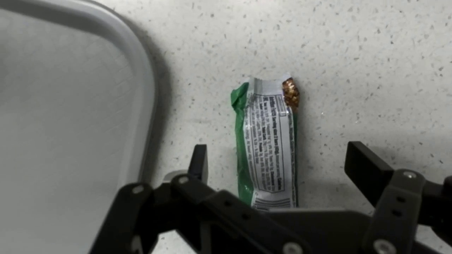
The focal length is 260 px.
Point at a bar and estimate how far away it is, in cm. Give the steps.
Location: (266, 141)
Edges: (236, 145), (296, 141)
Apparent size = √((296 - 236)² + (145 - 141)²) = 60 px
True size ≈ 3.9 cm
Depth = focal length × true size / apparent size = 260 × 3.9 / 60 = 16.9 cm
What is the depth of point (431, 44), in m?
0.17
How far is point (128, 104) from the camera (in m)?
0.19
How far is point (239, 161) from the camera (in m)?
0.18
